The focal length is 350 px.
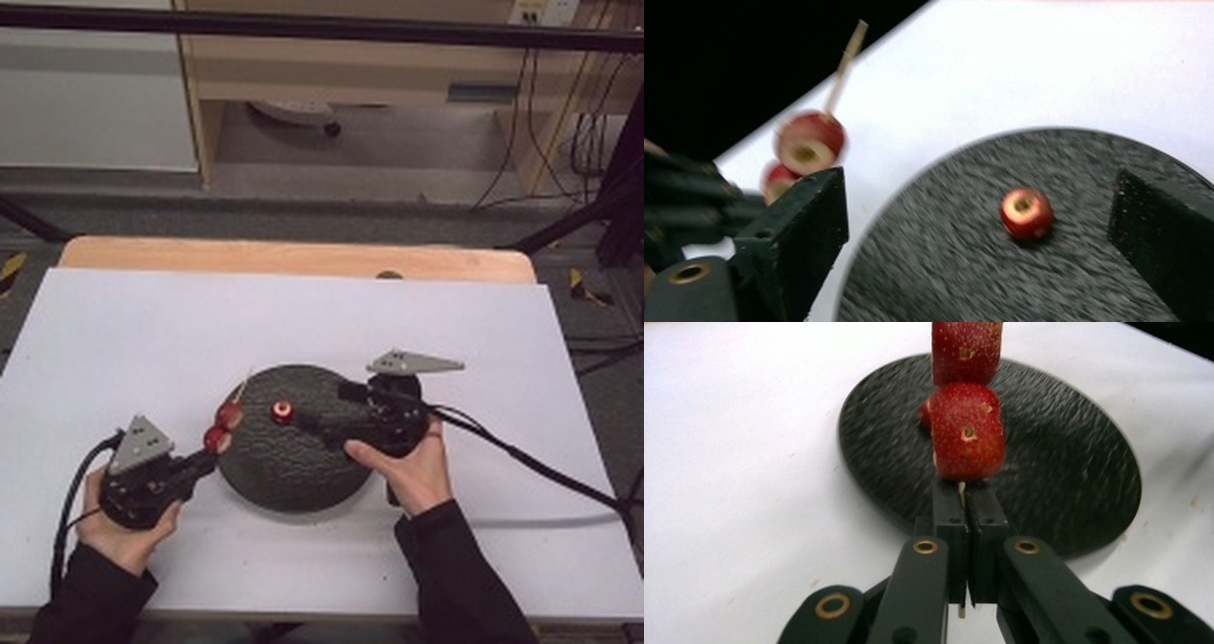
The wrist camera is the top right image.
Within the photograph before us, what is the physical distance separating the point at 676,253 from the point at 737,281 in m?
0.15

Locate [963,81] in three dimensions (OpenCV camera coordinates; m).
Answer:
(0.037, -0.082, 0.358)

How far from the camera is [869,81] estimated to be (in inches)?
17.89

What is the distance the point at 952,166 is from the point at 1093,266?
11.2 centimetres

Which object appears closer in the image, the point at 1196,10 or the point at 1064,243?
the point at 1064,243

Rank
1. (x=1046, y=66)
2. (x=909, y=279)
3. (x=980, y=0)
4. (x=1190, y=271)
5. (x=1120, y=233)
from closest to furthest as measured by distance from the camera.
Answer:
(x=1190, y=271)
(x=1120, y=233)
(x=909, y=279)
(x=1046, y=66)
(x=980, y=0)

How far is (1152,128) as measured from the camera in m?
0.22

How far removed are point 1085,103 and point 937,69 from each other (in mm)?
189

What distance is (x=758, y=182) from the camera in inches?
15.42

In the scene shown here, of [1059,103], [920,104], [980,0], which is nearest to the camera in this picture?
[1059,103]

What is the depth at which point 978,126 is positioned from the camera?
297mm

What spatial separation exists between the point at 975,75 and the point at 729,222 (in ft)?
0.85

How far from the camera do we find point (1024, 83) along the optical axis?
0.31 metres

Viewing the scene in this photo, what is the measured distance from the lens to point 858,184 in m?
0.31

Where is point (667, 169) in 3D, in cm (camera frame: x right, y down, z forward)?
(-15.0, 0.5, 20.6)

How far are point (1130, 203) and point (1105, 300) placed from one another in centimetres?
9.1

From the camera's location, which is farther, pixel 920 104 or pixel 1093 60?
pixel 920 104

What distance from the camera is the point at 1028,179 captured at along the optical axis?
0.720 feet

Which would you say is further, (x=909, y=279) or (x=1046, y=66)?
(x=1046, y=66)

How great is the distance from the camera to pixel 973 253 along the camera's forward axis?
0.20 metres

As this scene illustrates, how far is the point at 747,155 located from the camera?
45.7 centimetres

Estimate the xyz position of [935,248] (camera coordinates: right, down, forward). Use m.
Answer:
(0.004, 0.054, 0.216)

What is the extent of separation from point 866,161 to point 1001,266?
181 mm
